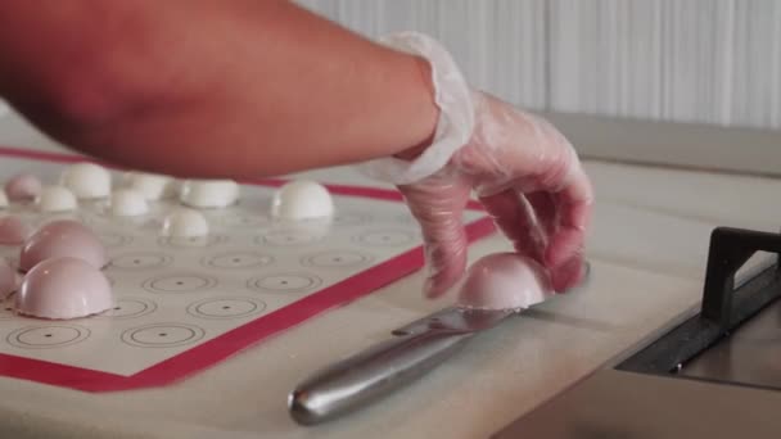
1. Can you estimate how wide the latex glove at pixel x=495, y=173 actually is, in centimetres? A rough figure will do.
10 centimetres
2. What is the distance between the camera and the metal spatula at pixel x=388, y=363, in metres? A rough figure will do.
1.07 metres
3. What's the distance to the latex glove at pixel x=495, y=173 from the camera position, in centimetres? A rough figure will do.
118 centimetres
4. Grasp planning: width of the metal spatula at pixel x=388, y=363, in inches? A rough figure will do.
1 inch
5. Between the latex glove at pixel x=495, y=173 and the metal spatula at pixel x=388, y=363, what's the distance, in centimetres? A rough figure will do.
17 centimetres
